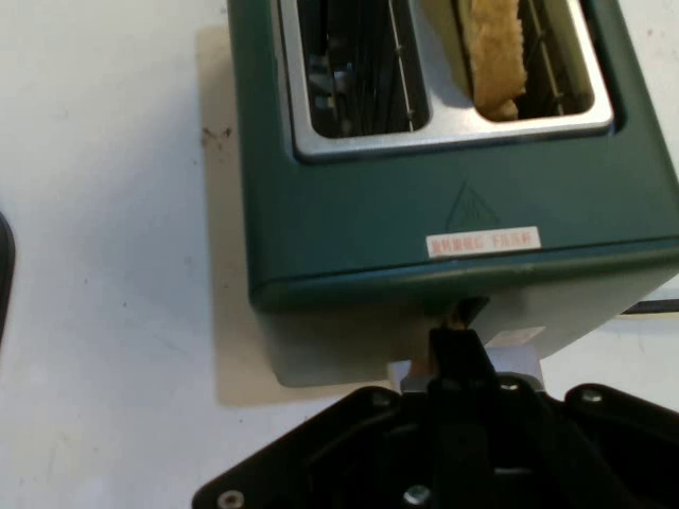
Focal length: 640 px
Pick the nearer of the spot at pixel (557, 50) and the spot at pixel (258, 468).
The spot at pixel (258, 468).
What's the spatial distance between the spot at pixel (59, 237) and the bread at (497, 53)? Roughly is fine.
10 inches.
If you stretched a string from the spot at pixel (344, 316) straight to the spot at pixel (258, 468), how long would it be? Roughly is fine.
3 inches.
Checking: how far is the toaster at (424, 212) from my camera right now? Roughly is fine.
7 inches.
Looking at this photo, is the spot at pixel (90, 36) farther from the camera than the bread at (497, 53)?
Yes.
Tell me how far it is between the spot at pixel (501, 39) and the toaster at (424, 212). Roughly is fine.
2 inches.
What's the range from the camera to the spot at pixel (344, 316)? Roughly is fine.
7 inches.
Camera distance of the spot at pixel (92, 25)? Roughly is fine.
16 inches.
